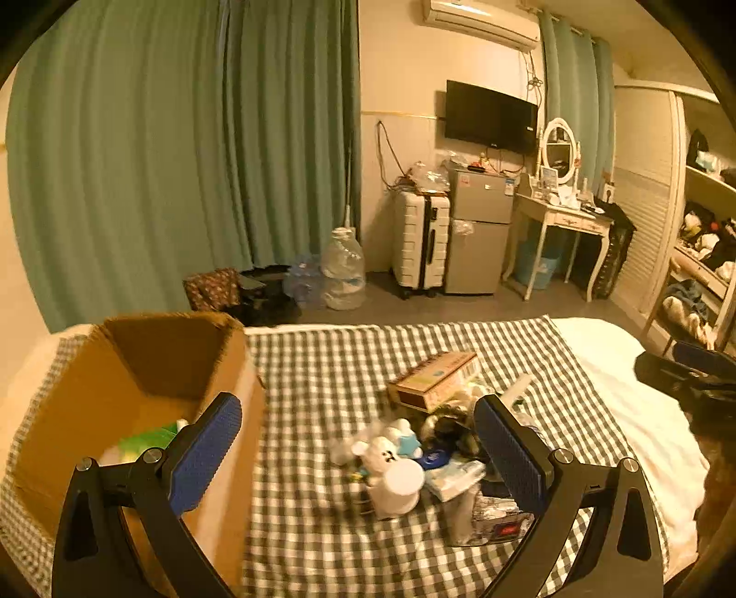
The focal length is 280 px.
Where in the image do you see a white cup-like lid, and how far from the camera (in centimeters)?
[398,483], 18.2 centimeters

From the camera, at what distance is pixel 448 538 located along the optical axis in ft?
0.655

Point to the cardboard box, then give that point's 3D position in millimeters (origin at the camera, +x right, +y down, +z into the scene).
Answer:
(138, 368), at (-300, 74, 299)

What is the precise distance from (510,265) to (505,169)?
0.729m

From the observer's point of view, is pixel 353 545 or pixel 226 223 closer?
pixel 353 545

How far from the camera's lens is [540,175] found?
1533mm

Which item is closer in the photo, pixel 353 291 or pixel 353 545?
pixel 353 545

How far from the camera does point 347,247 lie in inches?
57.80

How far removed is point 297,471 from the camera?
26.9 cm

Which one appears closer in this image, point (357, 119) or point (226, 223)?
point (357, 119)

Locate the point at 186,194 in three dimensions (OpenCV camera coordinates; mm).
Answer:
(-922, -652, 1227)

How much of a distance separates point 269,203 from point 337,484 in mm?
1938

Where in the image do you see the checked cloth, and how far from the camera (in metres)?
(322, 368), 0.398 metres

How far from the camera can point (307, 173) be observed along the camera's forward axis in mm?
1745

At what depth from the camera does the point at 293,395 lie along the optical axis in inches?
14.17

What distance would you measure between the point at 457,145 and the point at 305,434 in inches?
76.56

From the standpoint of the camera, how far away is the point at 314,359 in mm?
411

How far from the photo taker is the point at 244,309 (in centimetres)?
140.6

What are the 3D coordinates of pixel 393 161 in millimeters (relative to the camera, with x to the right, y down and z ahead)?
(240, -1015, 1663)

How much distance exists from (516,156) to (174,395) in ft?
7.412
